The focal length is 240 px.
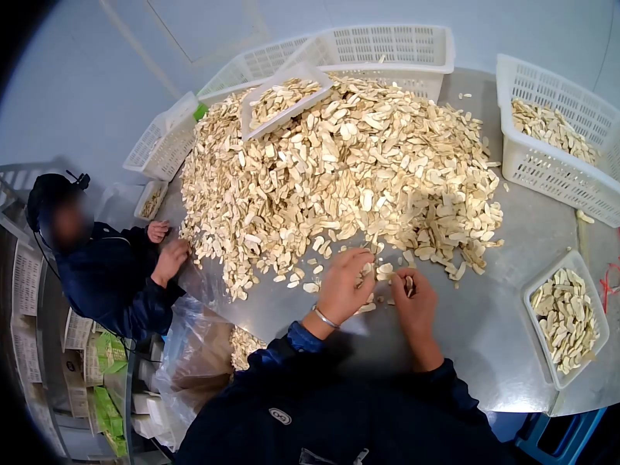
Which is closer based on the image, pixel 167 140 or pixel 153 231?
pixel 153 231

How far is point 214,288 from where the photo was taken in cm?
63.5

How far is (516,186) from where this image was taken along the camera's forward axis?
1.353 feet

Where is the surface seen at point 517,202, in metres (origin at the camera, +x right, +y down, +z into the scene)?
(0.487, -0.071, 0.398)

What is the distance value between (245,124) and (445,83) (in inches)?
29.24

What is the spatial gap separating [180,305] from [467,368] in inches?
36.23

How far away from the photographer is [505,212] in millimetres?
403

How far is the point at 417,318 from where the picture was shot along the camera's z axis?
0.335 metres

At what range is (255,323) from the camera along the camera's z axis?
1.805 feet

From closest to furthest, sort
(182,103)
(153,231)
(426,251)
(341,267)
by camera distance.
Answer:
(341,267), (426,251), (153,231), (182,103)

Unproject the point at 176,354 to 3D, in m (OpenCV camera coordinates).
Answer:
(-0.515, 0.448, 0.697)

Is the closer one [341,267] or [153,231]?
[341,267]

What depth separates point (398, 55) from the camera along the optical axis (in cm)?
72.0

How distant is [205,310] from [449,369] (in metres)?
0.792

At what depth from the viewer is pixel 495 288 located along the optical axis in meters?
0.362

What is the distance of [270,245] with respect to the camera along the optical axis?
0.602 meters

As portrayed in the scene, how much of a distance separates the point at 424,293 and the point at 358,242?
20.6 cm

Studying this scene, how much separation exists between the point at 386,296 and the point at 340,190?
240 mm

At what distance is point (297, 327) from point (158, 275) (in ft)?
1.736

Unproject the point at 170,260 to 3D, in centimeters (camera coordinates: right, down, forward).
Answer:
(-45.5, 8.9, 66.8)

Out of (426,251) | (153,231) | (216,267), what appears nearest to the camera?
(426,251)

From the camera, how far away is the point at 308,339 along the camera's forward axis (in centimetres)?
35.8

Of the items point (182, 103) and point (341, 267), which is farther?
point (182, 103)
